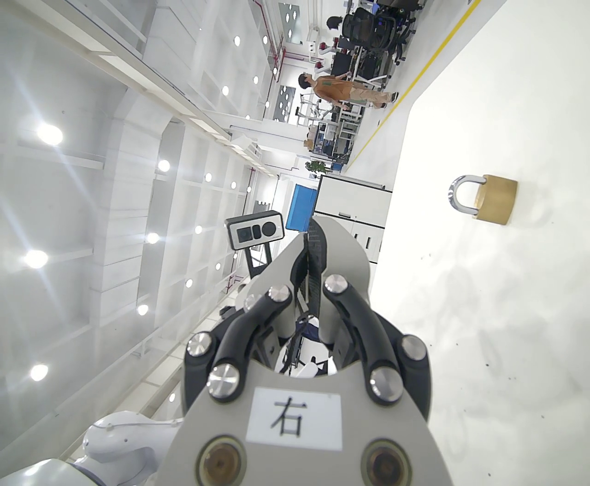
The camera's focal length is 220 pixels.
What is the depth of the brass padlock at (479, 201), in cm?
21.0
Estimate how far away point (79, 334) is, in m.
2.734
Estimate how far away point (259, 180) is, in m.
6.272
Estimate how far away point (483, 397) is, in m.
0.180
